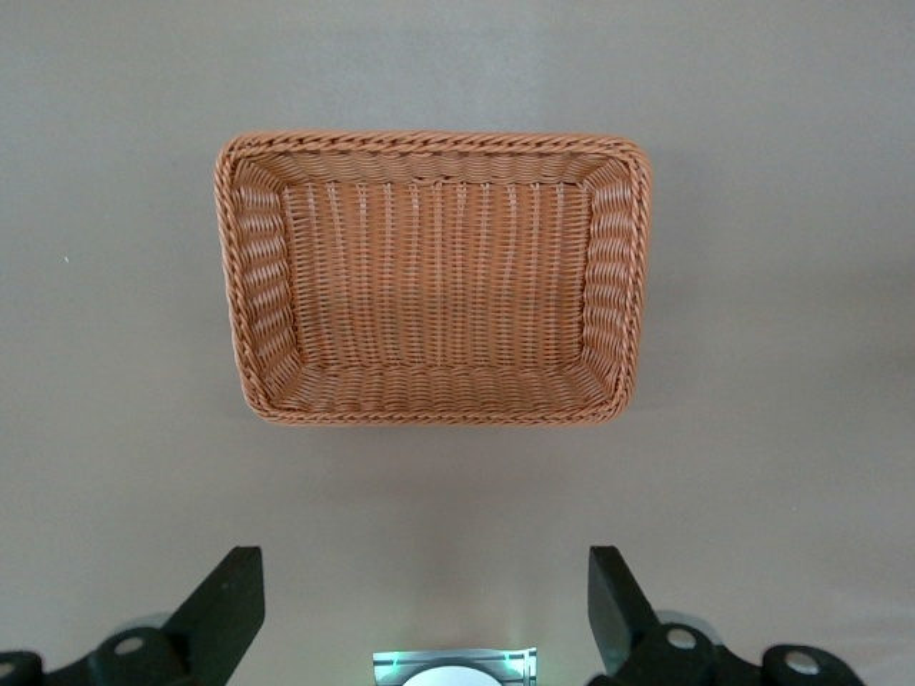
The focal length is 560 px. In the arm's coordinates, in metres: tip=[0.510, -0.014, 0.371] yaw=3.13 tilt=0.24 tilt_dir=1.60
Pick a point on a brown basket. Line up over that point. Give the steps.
Brown basket: pixel (431, 279)
Going straight down, the gripper lands at: (446, 286)
Gap right in the picture ≈ -0.014 m
Gap up in the picture ≈ 0.008 m
Picture right, in the arm's axes = (cos(yaw), sin(yaw)) = (cos(3.13), sin(3.13)) = (-1.000, 0.012)
Picture up, in the arm's axes = (-sin(yaw), cos(yaw)) = (-0.012, -1.000)
Move = gap right × picture right + gap up × picture up = -0.014 × (-1.000, 0.012) + 0.008 × (-0.012, -1.000) = (0.014, -0.008) m
New position = tip + move = (0.510, -0.014) + (0.014, -0.008) = (0.524, -0.022) m
Distance to move = √(0.014² + (-0.008)²) = 0.016 m
Lined up to begin with (within 0.02 m)? 0.016 < 0.02, so yes
